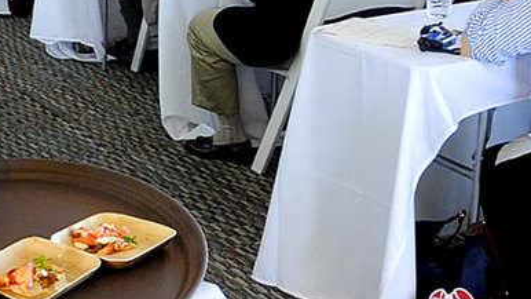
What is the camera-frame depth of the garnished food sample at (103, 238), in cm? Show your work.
Edges: (72, 243), (134, 235)
Physical span across the view ≈ 7.4 cm
Span in the image = √((134 - 72)² + (243 - 235)²) = 63 px
Focal length ≈ 1120 px
Depth = focal length · physical span / span in the image = 1120 · 7.4 / 63 = 131.6 cm
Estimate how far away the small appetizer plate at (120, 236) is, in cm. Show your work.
Edges: (50, 238), (176, 231)
Physical span across the view ≈ 15.0 cm
Span in the image = √((176 - 50)² + (238 - 231)²) = 126 px
Depth = focal length · physical span / span in the image = 1120 · 15.0 / 126 = 133.3 cm
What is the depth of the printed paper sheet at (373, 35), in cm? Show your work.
Edges: (316, 30), (417, 45)
Physical span across the view ≈ 24.6 cm
Span in the image = √((417 - 316)² + (45 - 30)²) = 102 px
Depth = focal length · physical span / span in the image = 1120 · 24.6 / 102 = 270.1 cm
